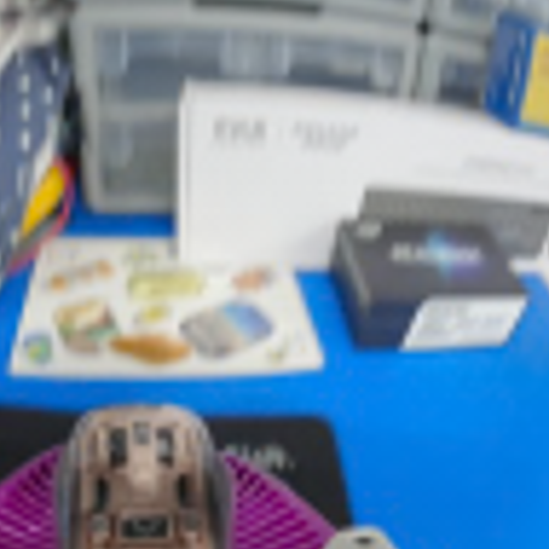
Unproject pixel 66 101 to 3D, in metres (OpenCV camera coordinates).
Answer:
(-0.167, -0.146, 0.376)

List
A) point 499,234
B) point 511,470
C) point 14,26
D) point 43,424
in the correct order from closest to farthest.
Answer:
point 43,424
point 511,470
point 14,26
point 499,234

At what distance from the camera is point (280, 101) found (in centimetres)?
34.8

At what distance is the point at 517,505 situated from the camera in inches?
10.86

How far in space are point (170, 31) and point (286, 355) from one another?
25.4cm

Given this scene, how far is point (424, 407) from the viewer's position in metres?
0.333

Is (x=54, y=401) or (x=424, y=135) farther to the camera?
(x=424, y=135)

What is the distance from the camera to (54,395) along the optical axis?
0.291m

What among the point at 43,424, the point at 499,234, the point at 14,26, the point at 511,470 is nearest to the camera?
the point at 43,424

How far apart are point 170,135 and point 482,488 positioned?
0.359 meters

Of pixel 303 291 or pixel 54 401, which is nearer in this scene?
pixel 54 401

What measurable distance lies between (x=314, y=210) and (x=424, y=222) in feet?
0.320

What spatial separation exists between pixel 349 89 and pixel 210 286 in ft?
0.655

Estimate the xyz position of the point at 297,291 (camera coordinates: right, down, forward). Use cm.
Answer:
(1.9, 1.4, 40.4)

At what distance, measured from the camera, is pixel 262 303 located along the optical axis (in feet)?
1.272

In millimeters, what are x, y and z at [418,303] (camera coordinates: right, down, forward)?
(102, 20, 344)

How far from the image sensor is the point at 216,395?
0.315 m

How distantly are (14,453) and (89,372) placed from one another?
0.077 metres

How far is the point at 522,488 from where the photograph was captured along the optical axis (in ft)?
0.939

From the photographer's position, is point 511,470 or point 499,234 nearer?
point 511,470

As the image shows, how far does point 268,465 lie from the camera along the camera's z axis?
10.97 inches

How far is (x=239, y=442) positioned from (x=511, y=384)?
222 millimetres

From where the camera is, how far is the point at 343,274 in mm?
389
